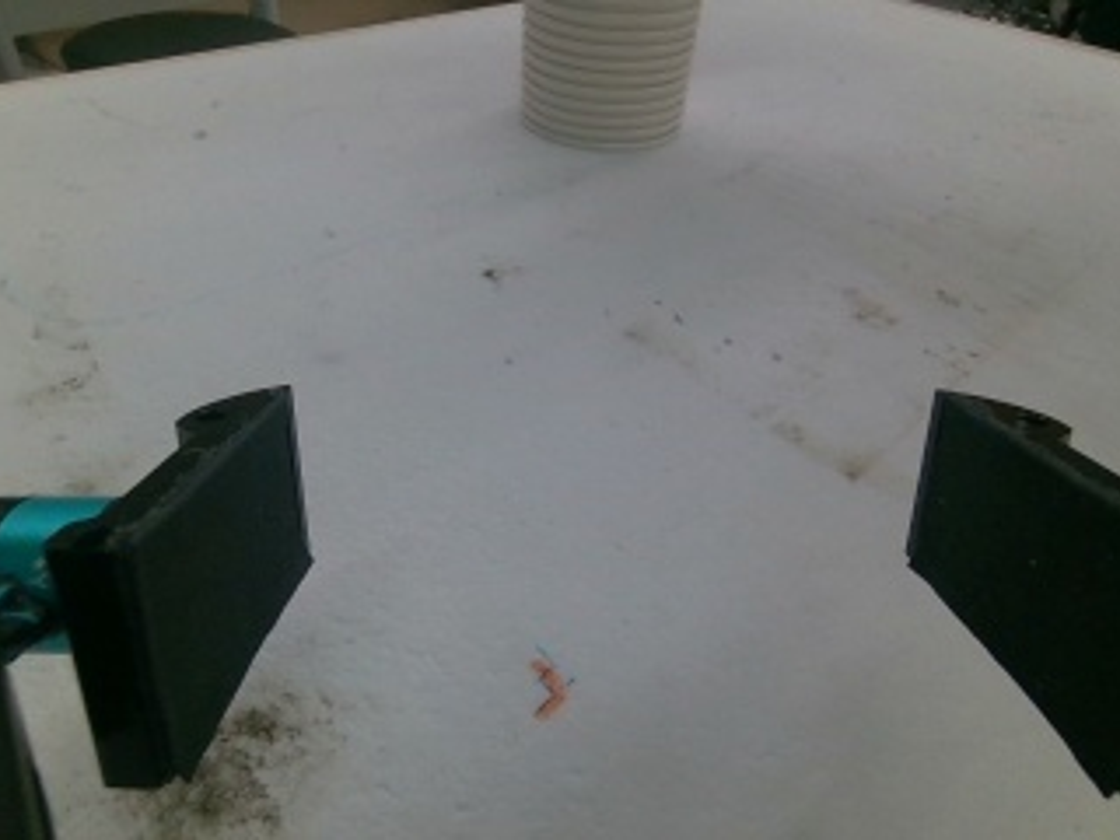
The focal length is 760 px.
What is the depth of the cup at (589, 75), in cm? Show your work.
Real span: about 6.8 cm
Edges: (523, 75), (687, 75)
Span in the image = 687 - 523 = 164 px
Distance = focal length * real span / span in the image = 760 * 6.8 / 164 = 31.5 cm
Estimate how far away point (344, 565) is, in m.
0.152
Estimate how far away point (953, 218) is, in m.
0.291
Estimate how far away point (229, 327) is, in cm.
21.0
